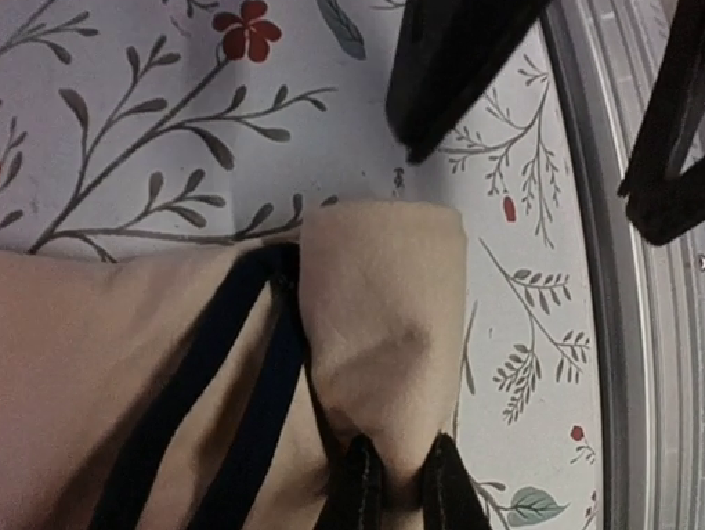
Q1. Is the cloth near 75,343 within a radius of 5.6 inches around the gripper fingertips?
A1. Yes

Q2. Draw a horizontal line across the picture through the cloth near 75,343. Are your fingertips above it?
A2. No

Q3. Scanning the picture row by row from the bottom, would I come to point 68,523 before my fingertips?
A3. Yes

